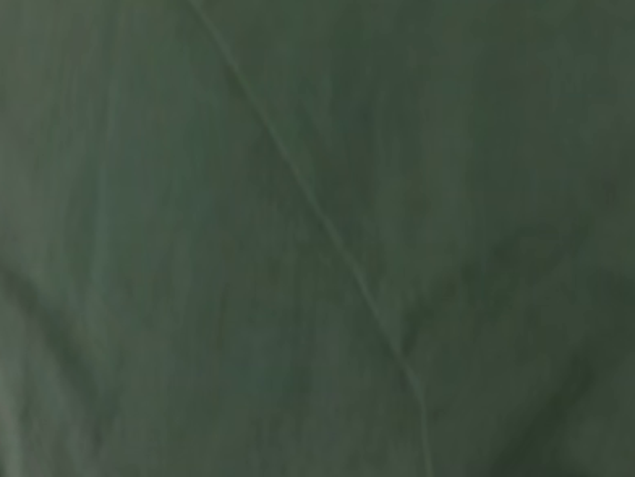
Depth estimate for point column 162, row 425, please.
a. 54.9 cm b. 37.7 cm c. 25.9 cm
c
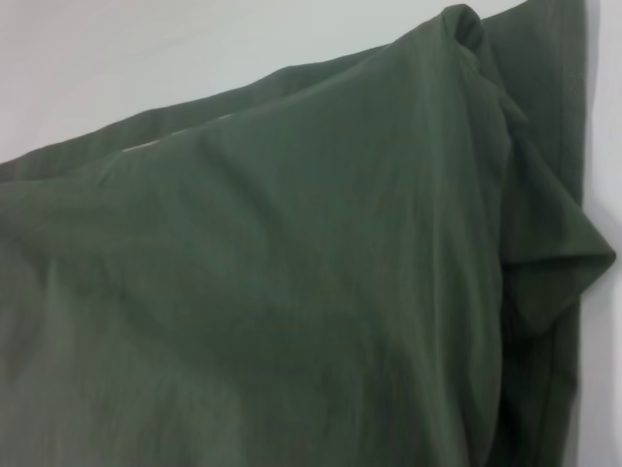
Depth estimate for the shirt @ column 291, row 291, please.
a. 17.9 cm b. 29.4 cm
b
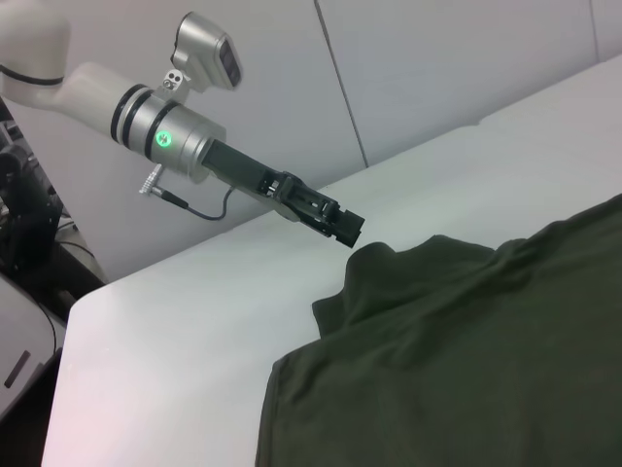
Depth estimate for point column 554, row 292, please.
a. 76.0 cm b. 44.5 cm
b
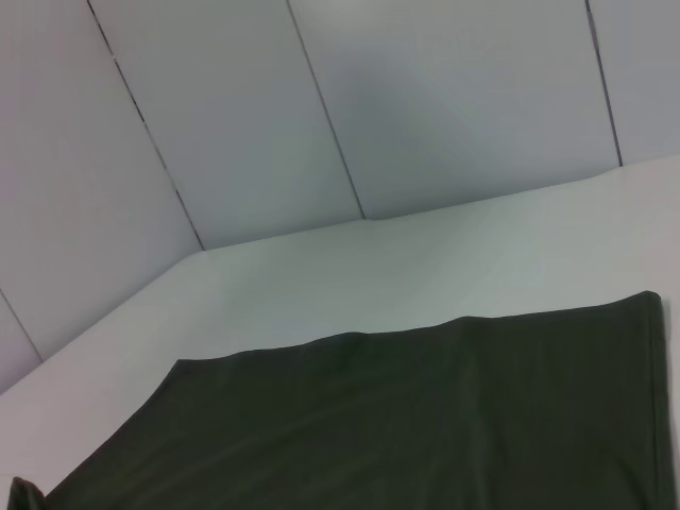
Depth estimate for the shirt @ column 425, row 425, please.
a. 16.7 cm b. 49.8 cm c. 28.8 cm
b
